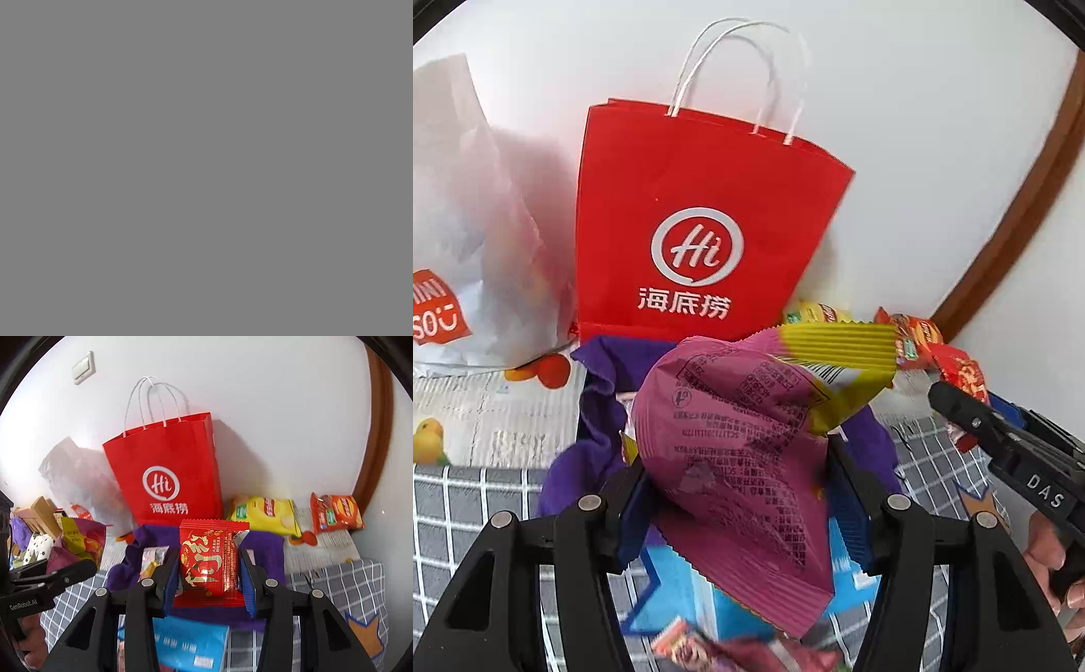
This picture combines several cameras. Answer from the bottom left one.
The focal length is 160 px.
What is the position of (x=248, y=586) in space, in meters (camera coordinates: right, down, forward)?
(0.022, 0.043, 0.083)

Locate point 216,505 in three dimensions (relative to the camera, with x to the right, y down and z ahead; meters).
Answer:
(0.015, -0.014, 0.339)

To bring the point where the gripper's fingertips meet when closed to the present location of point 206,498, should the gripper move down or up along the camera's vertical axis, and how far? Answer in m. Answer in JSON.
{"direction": "up", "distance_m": 0.063}

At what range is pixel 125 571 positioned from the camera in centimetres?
30.4

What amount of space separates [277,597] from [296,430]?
374mm

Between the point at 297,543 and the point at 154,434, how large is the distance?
0.391 metres

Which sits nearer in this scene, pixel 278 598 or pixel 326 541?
pixel 278 598

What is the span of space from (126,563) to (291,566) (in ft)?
1.199

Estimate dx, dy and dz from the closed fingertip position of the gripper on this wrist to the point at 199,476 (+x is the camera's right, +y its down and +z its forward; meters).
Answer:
(-0.021, -0.101, 0.162)

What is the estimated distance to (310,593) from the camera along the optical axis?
2.47 inches

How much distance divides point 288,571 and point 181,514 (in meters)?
0.268

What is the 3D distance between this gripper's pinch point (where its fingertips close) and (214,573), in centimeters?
3.4

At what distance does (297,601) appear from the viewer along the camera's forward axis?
0.064 m

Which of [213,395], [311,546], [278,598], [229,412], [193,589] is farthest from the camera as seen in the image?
[311,546]

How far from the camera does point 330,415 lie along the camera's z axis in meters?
0.251

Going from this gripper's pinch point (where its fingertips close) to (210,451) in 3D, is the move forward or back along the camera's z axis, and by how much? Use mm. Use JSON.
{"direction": "forward", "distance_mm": 132}

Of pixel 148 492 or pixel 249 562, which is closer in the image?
pixel 249 562

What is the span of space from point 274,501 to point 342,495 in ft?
0.776

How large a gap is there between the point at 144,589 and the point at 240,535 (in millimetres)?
75

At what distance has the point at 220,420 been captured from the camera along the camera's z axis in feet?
1.029

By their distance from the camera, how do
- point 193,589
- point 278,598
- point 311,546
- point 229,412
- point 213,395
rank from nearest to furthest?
point 278,598, point 193,589, point 213,395, point 229,412, point 311,546

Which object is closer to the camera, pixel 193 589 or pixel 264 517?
pixel 193 589

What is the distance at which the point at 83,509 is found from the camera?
0.337m

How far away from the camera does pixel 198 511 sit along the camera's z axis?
0.348 m

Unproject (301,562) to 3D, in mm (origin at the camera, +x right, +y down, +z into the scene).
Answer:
(203, 111, 297)

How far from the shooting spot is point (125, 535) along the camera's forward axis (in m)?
0.430

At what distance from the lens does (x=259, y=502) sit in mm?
399
